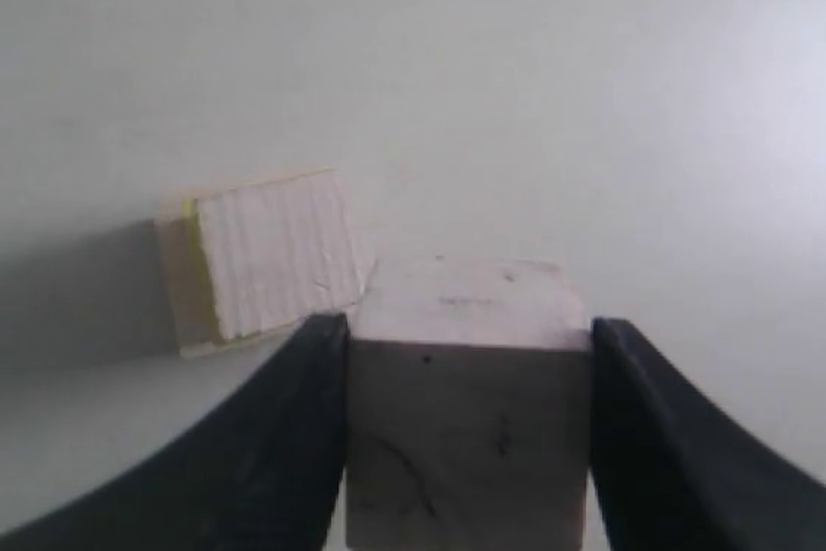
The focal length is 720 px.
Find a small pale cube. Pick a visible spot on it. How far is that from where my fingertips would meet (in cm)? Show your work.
Where the fingertips would meet: pixel (478, 370), depth ≈ 12.0 cm
Small pale cube: pixel (468, 373), depth ≈ 9.8 cm
Ahead = object depth - fingertip depth = 9.8 - 12.0 = -2.2 cm
Right of the fingertips ≈ -0.2 cm
Down from the fingertips ≈ -0.5 cm
Distance = √(ahead² + right² + down²) = √((-2.2)² + (-0.2)² + (-0.5)²) = 2.3 cm
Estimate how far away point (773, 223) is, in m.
0.552
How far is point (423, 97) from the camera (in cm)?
47.1
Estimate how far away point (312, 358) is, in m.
0.100
